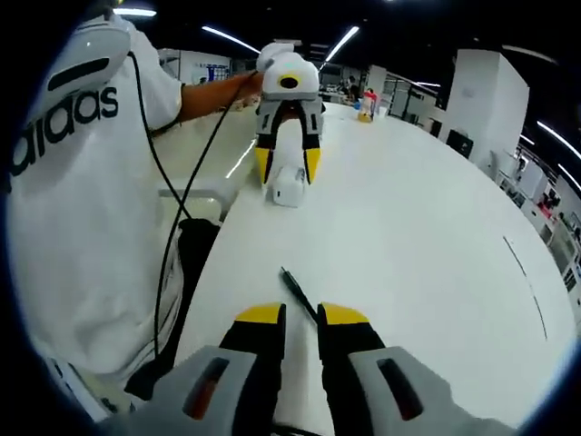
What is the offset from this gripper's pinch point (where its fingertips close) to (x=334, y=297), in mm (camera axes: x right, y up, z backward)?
(18, -11, -32)

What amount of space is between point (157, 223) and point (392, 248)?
1.172 ft

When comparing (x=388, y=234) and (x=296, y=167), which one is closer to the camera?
(x=388, y=234)

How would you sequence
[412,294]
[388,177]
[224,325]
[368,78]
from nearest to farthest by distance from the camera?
[224,325], [412,294], [388,177], [368,78]

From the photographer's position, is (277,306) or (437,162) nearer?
(277,306)

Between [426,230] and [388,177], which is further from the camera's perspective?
[388,177]

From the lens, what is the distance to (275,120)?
9.97 inches

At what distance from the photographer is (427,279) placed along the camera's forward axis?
0.179 m

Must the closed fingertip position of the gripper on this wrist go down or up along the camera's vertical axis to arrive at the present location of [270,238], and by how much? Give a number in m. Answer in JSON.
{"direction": "up", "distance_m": 0.038}

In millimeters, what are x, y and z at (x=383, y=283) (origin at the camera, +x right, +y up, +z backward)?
(83, -62, -174)

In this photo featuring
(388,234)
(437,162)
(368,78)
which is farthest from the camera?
(368,78)

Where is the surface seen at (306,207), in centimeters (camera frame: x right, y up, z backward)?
(0.7, 2.0, -25.4)

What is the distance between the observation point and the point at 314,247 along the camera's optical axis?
20.2 centimetres

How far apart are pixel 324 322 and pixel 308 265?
9.7 cm

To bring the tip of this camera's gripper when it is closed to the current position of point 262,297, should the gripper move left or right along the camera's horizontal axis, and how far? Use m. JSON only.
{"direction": "left", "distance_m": 0.044}

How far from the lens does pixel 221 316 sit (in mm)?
133

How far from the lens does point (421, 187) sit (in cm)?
35.8

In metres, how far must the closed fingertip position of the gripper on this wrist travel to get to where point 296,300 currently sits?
0.033

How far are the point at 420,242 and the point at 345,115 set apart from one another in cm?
95.3

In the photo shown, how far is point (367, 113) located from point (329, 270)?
3.023ft

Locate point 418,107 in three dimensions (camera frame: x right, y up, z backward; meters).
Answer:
(3.938, 3.873, -4.738)

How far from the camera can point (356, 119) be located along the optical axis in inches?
35.14

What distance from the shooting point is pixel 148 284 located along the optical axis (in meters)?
0.192

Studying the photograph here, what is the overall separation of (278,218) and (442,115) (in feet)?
12.685

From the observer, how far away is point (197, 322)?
125mm

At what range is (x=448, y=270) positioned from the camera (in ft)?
0.623

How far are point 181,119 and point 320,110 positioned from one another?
1.015 ft
